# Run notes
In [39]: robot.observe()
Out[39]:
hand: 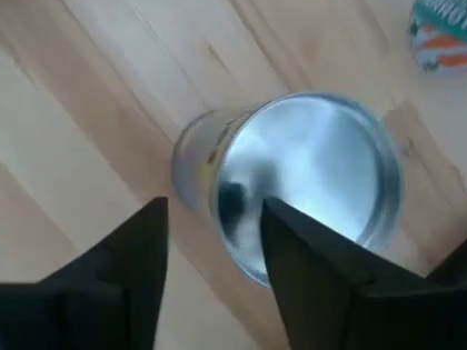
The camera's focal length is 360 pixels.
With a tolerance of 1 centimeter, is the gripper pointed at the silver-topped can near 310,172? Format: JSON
{"answer": false}
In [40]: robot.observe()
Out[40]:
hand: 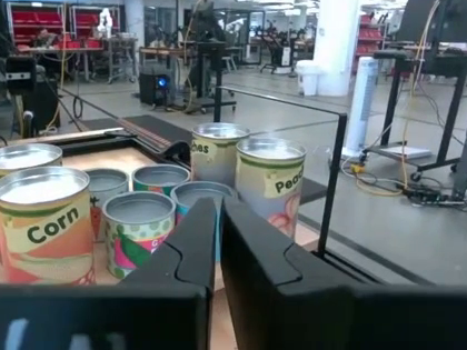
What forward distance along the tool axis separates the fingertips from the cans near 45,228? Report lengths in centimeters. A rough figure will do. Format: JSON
{"answer_cm": 11}
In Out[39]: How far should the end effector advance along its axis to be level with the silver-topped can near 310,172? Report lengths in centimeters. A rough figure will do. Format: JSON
{"answer_cm": 1}
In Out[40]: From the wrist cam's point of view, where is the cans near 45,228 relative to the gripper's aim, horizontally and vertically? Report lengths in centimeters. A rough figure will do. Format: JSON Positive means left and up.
{"left_cm": 10, "up_cm": -8}
